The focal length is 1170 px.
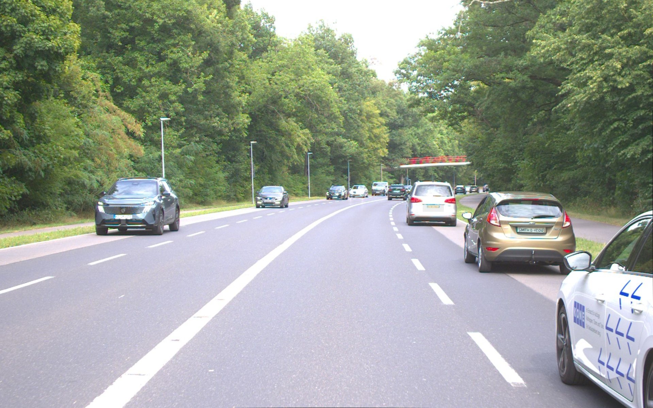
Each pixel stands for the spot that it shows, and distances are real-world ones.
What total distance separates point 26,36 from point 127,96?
35.1 m

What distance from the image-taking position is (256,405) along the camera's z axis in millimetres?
8184

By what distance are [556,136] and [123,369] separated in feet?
235

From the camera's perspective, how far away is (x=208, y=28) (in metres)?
76.6

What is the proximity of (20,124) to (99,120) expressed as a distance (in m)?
20.4

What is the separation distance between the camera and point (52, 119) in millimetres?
48169

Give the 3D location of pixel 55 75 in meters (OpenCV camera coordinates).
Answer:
(-9.75, -4.47, 42.32)

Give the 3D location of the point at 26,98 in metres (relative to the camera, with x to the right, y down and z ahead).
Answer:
(-9.96, -3.38, 39.02)

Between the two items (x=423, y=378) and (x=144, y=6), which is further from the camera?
(x=144, y=6)

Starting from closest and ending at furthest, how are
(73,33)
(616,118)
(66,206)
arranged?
(73,33), (616,118), (66,206)

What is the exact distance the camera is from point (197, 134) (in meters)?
79.6

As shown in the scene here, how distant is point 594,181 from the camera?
207 feet

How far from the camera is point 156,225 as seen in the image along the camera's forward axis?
33.9m

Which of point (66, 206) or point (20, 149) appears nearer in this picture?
point (20, 149)

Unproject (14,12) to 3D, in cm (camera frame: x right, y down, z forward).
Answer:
(-1021, -613, 3834)

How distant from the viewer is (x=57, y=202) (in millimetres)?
50473

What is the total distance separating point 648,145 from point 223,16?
35.5 metres

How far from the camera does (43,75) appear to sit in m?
42.5

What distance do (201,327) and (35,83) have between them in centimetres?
3074

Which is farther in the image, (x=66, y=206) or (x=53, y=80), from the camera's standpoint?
(x=66, y=206)

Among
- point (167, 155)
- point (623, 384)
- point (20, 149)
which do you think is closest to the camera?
point (623, 384)

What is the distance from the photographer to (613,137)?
4292cm

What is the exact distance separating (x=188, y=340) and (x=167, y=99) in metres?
59.9
